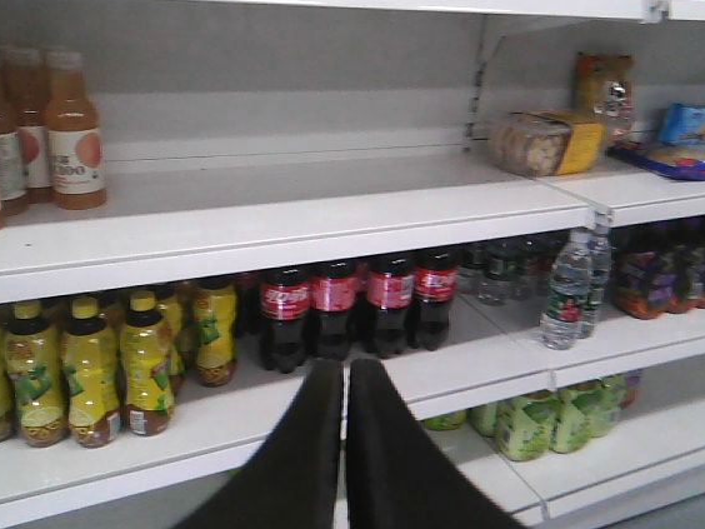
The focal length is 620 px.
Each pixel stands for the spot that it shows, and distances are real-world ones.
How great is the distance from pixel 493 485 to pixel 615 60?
86.6cm

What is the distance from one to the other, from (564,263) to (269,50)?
0.608 meters

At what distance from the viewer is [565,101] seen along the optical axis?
129.1 centimetres

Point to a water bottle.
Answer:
(566, 288)

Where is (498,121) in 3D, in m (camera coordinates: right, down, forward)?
(0.262, -0.258, 1.118)

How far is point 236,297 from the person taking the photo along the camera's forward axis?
3.092 feet

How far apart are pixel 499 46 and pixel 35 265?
89.6 centimetres

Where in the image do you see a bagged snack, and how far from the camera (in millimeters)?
(545,143), 1037 millimeters

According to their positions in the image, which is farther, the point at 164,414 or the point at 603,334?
the point at 603,334

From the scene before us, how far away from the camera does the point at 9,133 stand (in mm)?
746

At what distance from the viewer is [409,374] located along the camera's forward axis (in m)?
1.035

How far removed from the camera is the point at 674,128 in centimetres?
134.6

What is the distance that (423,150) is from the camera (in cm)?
118.1

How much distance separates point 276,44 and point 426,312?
1.656 feet

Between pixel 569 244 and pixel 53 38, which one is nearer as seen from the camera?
pixel 53 38

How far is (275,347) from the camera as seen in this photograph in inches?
38.76

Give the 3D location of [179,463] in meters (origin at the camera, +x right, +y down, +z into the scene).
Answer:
(-0.226, 0.260, 0.819)

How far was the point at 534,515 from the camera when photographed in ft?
3.704

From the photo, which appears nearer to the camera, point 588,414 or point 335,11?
point 335,11
